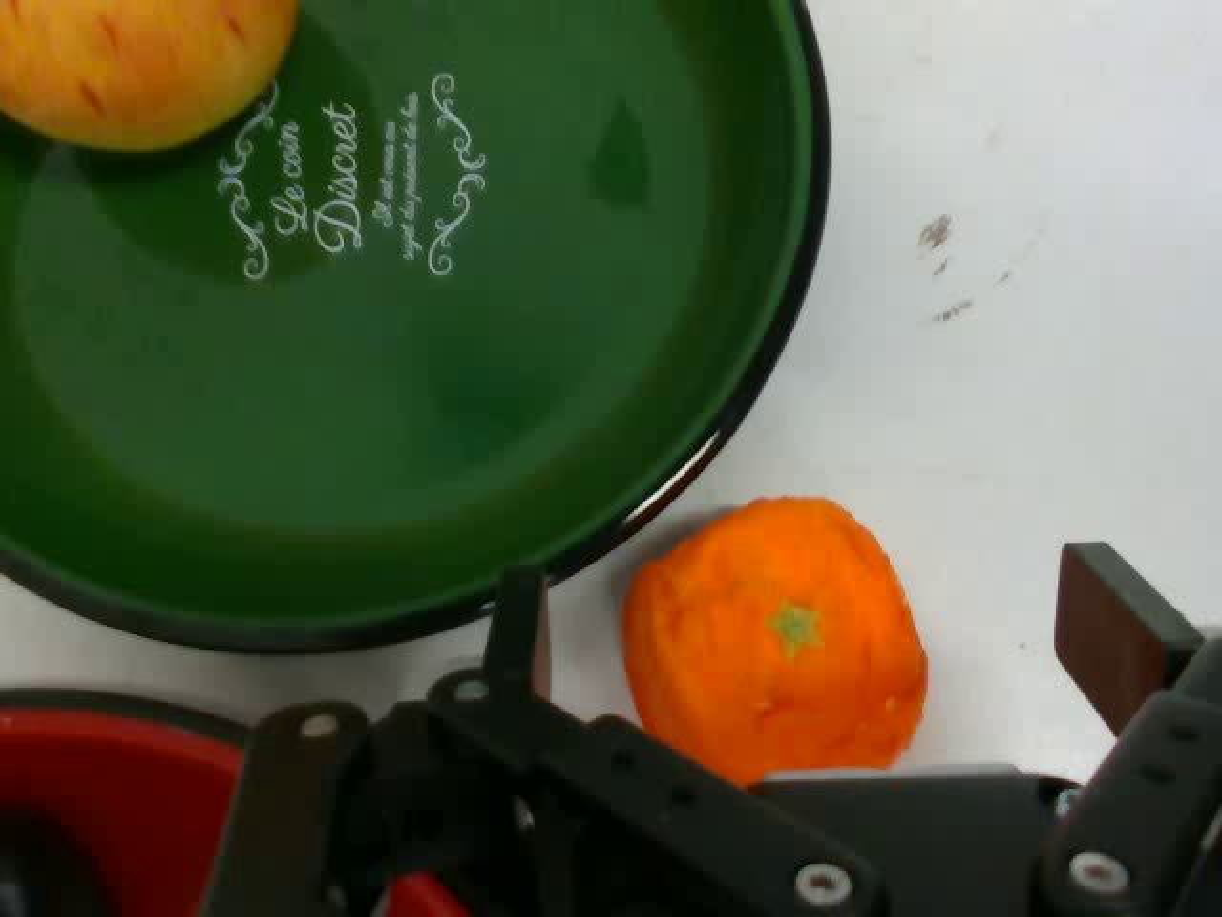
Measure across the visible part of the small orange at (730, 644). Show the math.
Actual span ~ 5.5 cm
Endpoints: (623, 658), (913, 622)
Span in pixels = sqrt((913 - 623)**2 + (658 - 622)**2) = 292 px
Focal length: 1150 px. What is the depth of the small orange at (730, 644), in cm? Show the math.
Depth = focal length * actual span / span in pixels = 1150 * 5.5 / 292 = 21.7 cm
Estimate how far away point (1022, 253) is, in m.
0.273
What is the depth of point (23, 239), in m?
0.271
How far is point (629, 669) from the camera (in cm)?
22.5
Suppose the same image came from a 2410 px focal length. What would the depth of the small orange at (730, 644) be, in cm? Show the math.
Depth = focal length * actual span / span in pixels = 2410 * 5.5 / 292 = 45.4 cm
